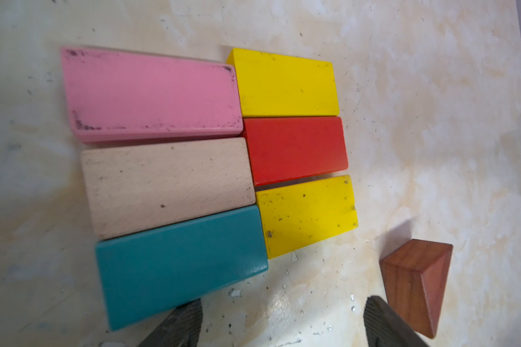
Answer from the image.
the brown triangle at pixel <416, 287> lateral position vs fingertips (centimetres; use signs: + is right) = +8.8
axial distance tip to the brown triangle at pixel <416, 287> (centimetres) = 3.5
